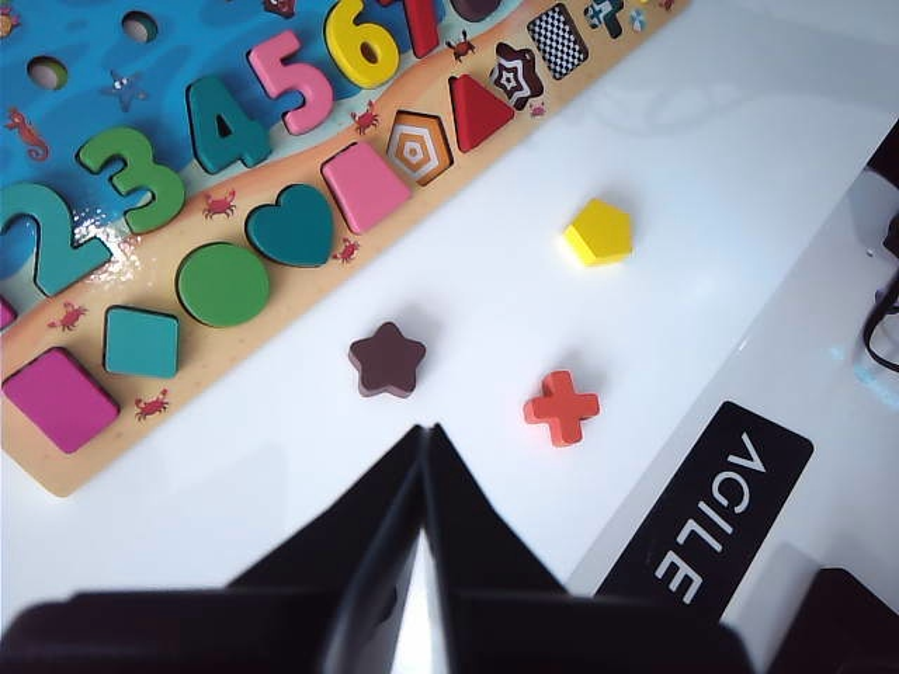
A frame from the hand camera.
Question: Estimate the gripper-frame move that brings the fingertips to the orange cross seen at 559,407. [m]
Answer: Move the gripper 0.046 metres to the right, 0.079 metres down and 0.134 metres forward.

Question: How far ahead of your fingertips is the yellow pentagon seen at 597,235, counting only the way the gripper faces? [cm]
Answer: The yellow pentagon seen at 597,235: 20.7 centimetres.

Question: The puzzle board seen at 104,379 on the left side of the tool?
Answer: yes

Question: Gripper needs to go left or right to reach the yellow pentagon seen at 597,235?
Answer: Right!

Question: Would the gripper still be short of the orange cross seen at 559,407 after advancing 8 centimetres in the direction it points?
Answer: yes

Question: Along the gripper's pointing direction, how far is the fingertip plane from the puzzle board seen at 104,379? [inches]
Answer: 3.5 inches forward.

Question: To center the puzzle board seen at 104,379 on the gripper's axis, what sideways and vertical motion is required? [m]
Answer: To line the gripper up with the puzzle board seen at 104,379 in its own frame, it should move 0.132 metres to the left and 0.042 metres down.

